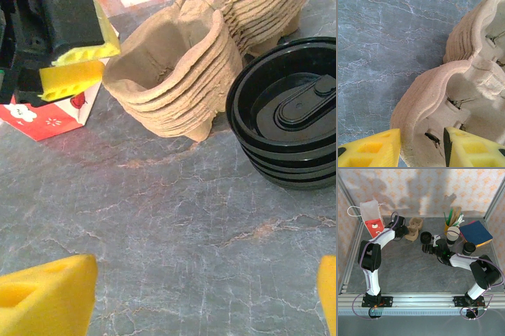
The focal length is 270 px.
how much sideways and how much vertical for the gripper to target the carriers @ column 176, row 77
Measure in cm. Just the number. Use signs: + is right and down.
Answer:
[-2.2, -4.5]
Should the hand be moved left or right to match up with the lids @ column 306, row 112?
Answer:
right
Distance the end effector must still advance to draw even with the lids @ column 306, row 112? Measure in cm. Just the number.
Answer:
10.2
